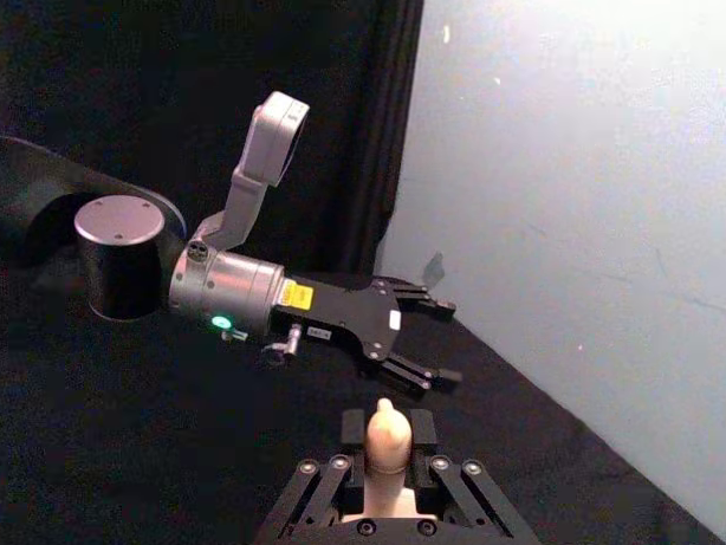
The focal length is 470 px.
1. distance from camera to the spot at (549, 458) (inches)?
17.7
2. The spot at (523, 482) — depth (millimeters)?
411
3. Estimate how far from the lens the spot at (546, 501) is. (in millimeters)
394
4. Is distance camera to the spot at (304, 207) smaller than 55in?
Yes
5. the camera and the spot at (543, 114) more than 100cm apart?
No
